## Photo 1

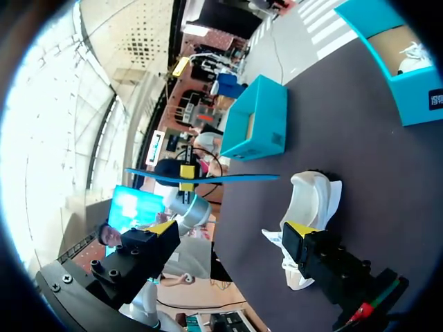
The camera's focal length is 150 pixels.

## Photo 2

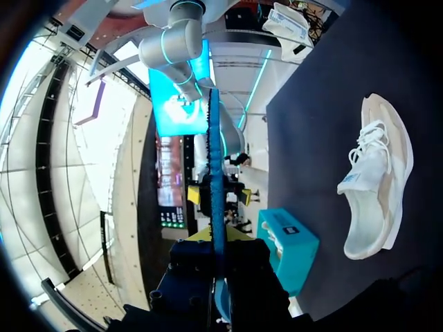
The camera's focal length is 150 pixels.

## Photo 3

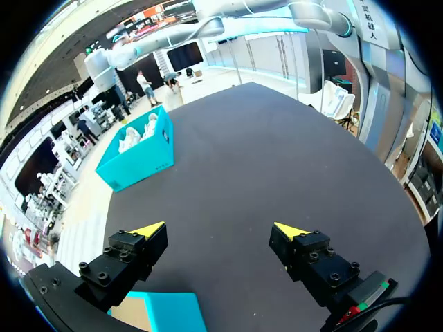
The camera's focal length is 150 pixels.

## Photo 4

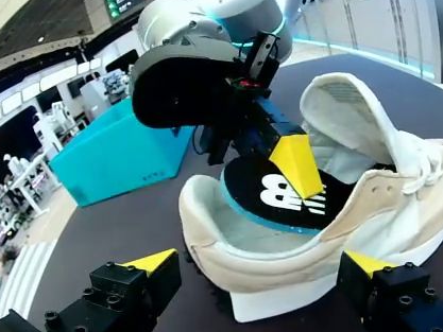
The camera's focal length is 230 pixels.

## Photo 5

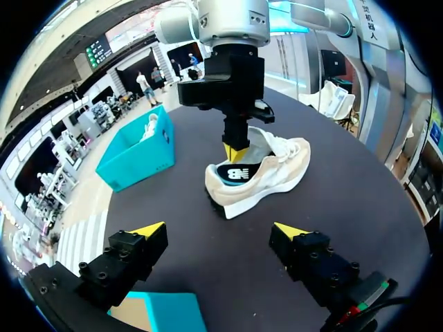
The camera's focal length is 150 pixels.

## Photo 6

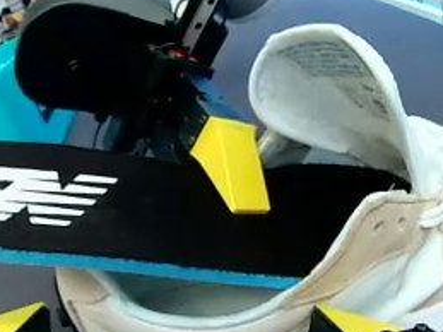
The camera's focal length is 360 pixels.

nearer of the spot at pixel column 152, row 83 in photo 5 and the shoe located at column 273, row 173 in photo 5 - The shoe located at column 273, row 173 in photo 5
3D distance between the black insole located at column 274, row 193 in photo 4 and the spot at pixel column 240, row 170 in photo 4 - 25 mm
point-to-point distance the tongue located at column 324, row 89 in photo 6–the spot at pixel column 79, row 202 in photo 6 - 107 mm
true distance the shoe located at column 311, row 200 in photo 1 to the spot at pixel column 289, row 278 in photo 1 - 191 mm
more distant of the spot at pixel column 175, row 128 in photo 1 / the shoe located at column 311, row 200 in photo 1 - The spot at pixel column 175, row 128 in photo 1
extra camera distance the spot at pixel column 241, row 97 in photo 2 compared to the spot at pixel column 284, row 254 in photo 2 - 4613 mm
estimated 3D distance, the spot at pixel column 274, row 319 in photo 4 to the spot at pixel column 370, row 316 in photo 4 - 118 mm
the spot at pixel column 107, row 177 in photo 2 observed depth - 4262 mm
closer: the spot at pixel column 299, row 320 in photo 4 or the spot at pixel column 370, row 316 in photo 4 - The spot at pixel column 370, row 316 in photo 4
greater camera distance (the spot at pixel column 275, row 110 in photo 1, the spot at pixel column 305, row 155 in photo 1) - The spot at pixel column 275, row 110 in photo 1
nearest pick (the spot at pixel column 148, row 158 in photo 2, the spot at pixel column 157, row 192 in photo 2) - The spot at pixel column 148, row 158 in photo 2
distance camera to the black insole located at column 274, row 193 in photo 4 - 126 mm
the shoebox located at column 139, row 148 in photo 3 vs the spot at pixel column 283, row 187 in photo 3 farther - The shoebox located at column 139, row 148 in photo 3
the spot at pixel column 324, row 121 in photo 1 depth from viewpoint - 337 mm
